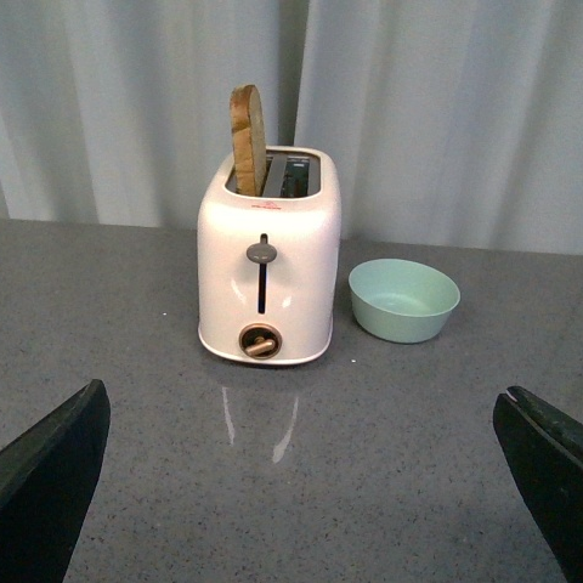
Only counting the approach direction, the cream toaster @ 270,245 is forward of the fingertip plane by 10.9 in.
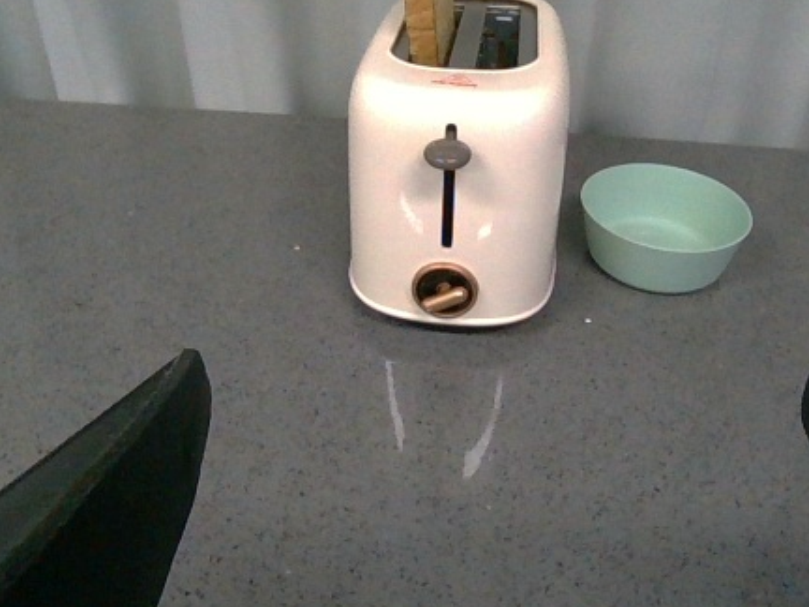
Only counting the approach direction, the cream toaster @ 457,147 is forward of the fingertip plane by 10.8 in.
